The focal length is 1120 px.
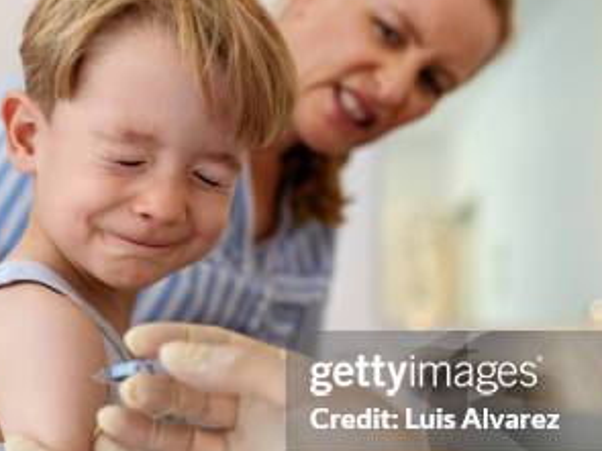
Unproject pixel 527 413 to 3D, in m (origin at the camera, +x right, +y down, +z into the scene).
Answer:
(0.11, 0.09, 0.57)

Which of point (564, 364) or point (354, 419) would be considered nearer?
point (354, 419)

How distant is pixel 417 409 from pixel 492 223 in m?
1.43

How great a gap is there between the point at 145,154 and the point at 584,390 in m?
0.32

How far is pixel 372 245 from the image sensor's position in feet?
6.33

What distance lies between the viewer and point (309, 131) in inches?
30.9

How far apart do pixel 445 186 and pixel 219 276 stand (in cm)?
101

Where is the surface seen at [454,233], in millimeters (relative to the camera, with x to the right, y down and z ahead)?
(277, 15, 2086)

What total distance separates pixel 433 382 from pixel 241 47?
19 centimetres

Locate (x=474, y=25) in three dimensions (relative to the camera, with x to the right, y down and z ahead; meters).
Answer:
(0.12, -0.14, 0.79)

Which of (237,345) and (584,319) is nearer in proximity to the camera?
(237,345)

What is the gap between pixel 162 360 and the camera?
45 cm

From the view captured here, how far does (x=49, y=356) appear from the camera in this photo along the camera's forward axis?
500mm

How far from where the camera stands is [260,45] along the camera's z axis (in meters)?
0.53

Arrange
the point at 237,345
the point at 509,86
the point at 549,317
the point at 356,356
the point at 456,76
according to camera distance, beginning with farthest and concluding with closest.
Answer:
the point at 549,317 > the point at 509,86 > the point at 456,76 > the point at 356,356 > the point at 237,345

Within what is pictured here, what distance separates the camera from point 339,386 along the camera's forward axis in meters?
0.50

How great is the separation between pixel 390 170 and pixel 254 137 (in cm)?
99

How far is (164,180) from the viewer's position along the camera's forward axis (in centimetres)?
51

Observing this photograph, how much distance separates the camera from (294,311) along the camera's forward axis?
931 mm

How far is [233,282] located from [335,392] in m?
0.29

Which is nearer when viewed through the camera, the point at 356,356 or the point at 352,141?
the point at 356,356

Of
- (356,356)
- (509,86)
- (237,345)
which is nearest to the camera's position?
(237,345)

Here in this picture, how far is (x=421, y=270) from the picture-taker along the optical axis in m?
2.15
